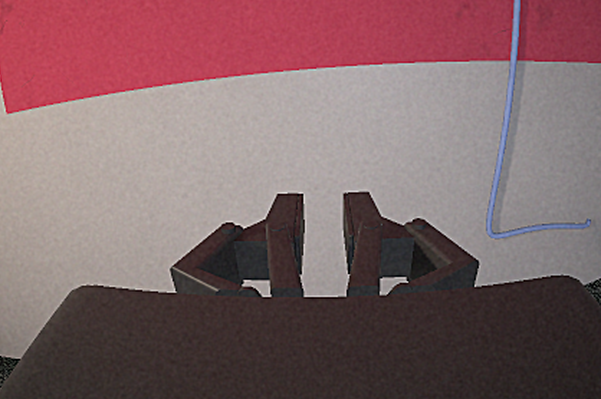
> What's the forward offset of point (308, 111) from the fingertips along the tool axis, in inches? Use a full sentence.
The gripper's remaining advance to be level with point (308, 111) is 4.3 inches.
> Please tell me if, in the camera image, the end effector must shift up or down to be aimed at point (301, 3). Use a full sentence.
For pointing at point (301, 3), the required shift in the wrist image is up.
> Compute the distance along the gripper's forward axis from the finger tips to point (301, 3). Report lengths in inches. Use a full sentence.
In the gripper's forward direction, the gap from the tips to point (301, 3) measures 4.3 inches.
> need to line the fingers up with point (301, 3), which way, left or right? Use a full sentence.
Relative to the gripper, point (301, 3) is on the left.
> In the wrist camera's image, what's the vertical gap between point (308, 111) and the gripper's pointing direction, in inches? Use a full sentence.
In the eye-in-hand camera, the up/down gap between the gripper's aim and point (308, 111) is 0.5 inches up.
